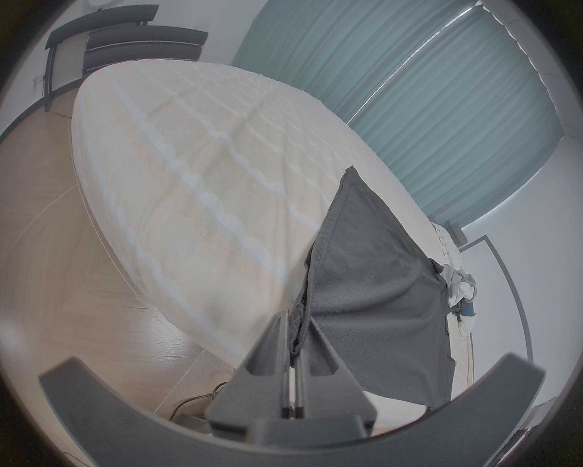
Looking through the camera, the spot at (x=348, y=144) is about 60.0 centimeters away.
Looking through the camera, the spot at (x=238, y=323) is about 10.6 centimeters away.
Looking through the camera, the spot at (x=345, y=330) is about 13.0 centimeters away.
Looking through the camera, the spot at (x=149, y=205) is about 10.3 centimeters away.
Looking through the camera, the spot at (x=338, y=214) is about 22.6 centimeters away.
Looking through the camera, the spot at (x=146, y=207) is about 10.2 centimeters away.
